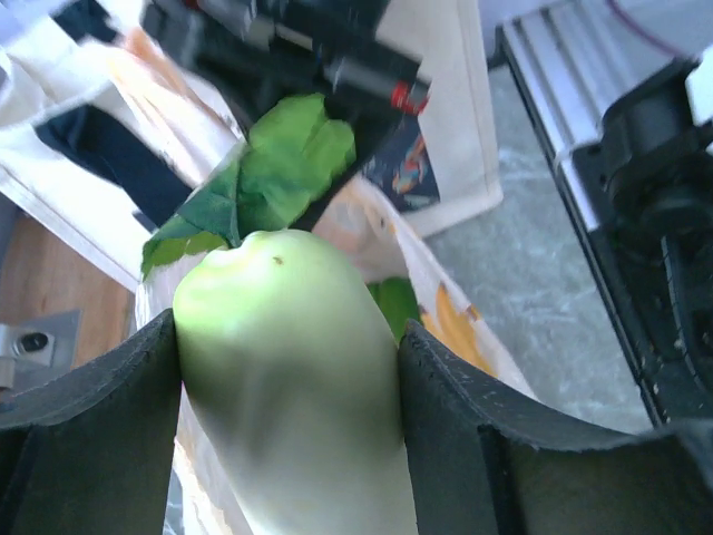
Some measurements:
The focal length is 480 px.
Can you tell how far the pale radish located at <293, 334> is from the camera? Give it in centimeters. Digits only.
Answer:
11.8
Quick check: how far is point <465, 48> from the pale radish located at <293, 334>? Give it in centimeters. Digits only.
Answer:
27.8
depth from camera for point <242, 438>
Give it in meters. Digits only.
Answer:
0.123
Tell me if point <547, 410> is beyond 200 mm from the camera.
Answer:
no
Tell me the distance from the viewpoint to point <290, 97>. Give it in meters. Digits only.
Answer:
0.179
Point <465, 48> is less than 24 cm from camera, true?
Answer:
no
